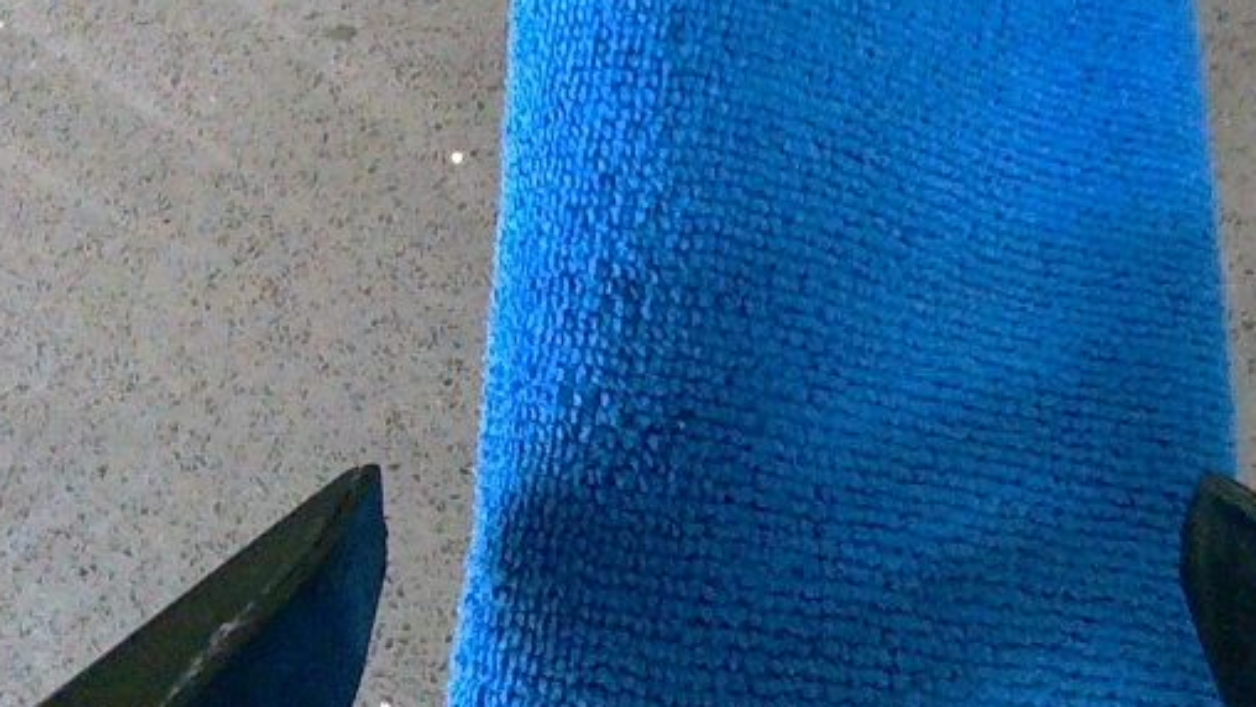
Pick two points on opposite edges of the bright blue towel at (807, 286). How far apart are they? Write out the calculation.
Actual span ≈ 9.3 cm
Opposite edges: (495, 286), (1220, 286)
Apparent span = 1220 - 495 = 725 px
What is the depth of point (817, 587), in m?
0.102
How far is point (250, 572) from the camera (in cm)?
8.1
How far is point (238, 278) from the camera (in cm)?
33.9
